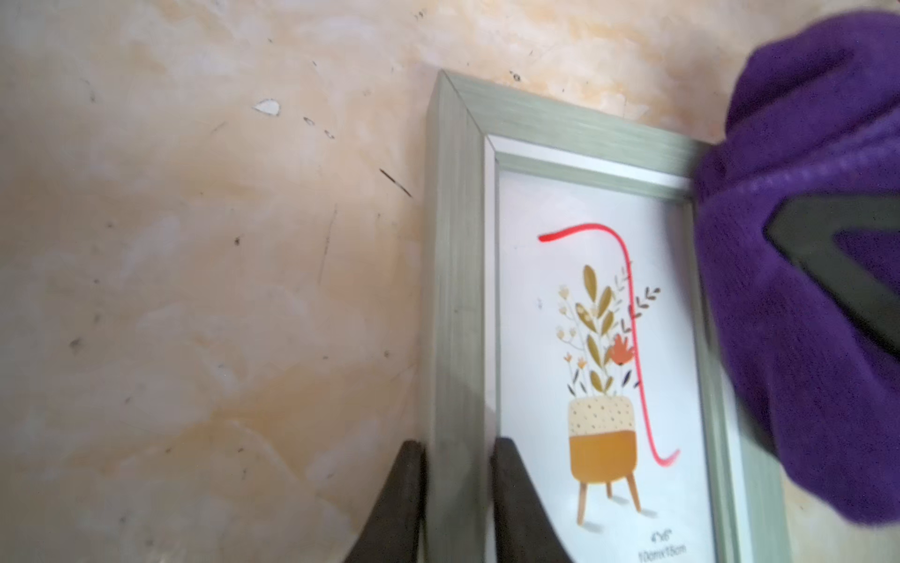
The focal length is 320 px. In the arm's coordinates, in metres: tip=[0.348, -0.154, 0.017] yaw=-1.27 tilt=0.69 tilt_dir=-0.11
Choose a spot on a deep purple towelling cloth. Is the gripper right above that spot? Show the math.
Deep purple towelling cloth: at (813, 112)
Where the gripper would land: (451, 456)
Offset right in the image ≈ 0.099 m
Offset up in the image ≈ 0.095 m
Image right, in the arm's axes = (cos(yaw), sin(yaw)) = (cos(-1.27), sin(-1.27)) = (0.296, -0.955)
Image up, in the arm's axes = (-sin(yaw), cos(yaw)) = (0.955, 0.296)
Move = offset right * image right + offset up * image up = 0.099 * (0.296, -0.955) + 0.095 * (0.955, 0.296) = (0.120, -0.066) m
Target = tip + move = (0.348, -0.154) + (0.120, -0.066) = (0.468, -0.220) m
Distance to move = sqrt(0.120^2 + (-0.066)^2) = 0.137 m
Lined up (within 0.02 m)? 0.137 >= 0.02, so no
